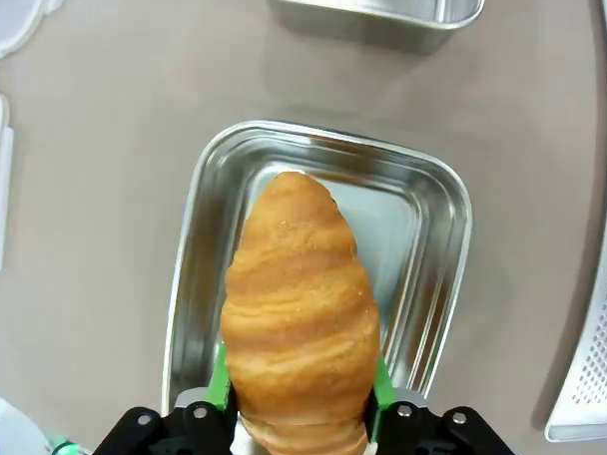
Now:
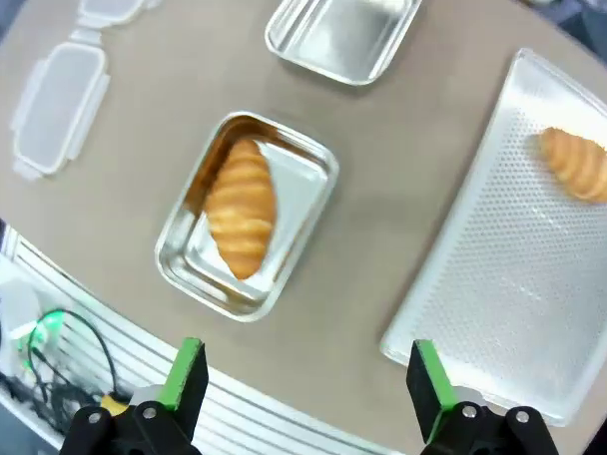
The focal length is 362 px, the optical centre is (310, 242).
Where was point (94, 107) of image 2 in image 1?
[6, 183]
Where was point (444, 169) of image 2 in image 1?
[587, 151]
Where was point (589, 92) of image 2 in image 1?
out of view
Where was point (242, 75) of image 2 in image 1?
[215, 59]
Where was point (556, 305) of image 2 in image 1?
out of view
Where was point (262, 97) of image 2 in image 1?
[262, 88]
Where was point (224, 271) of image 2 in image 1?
hidden
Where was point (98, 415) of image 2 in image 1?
on the gripper
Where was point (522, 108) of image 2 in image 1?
out of view
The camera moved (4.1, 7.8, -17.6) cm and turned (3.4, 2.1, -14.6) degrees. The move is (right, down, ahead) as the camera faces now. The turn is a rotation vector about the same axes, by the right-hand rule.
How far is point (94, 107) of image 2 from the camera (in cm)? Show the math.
In image 1: (6, 183)
Lens distortion: too large to triangulate
Estimated depth ≈ 39.6 cm
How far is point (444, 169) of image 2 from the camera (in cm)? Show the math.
In image 1: (587, 151)
Lens distortion: too large to triangulate
Estimated depth ≈ 37.3 cm
